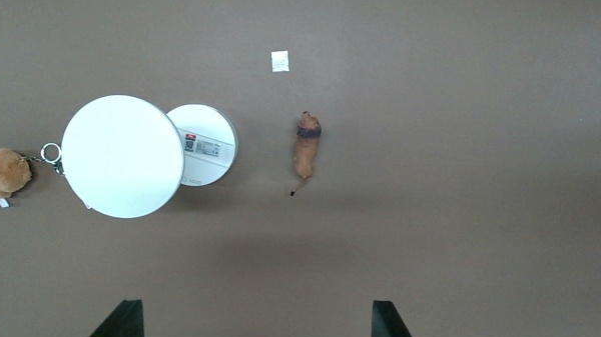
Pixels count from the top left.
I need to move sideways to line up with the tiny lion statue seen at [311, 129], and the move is 1.8 inches right.
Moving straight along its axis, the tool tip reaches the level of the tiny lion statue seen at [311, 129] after 14.2 inches.
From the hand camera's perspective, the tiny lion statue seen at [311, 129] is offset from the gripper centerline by 3.0 inches up.
